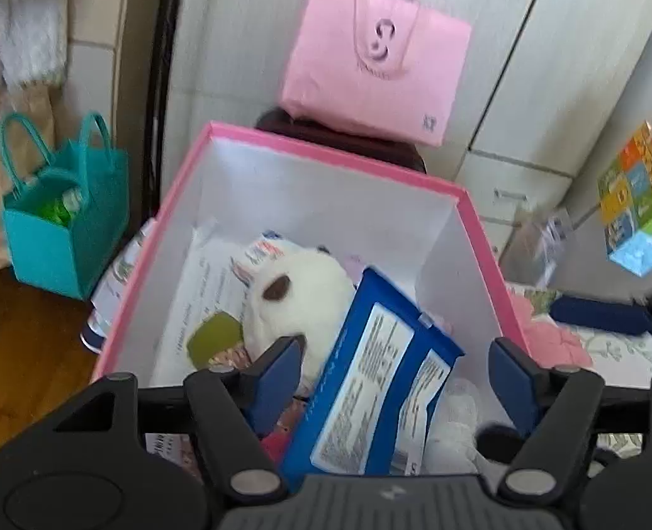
**Question:** How much distance separates the camera from the plush near <303, 289>?
**Answer:** 239 millimetres

**Question:** From where this photo was taken, how far away is point <440, 267>?
**Answer:** 357 millimetres

**Question:** Estimate how far from the lens point <540, 117> is.
**Answer:** 995 millimetres

**Question:** What's the distance to the pink box near <467, 208> from the camera position?
**Answer:** 337 millimetres

**Question:** Is point <317, 198> less than 200 millimetres from the camera?
**Answer:** No

**Question:** Tell me how far into the scene point <119, 22> sits, measured from the camera.
**Answer:** 896 millimetres

**Question:** Order point <556, 437> and point <359, 77> by distance to the camera: which is closest?
**Answer:** Point <556, 437>

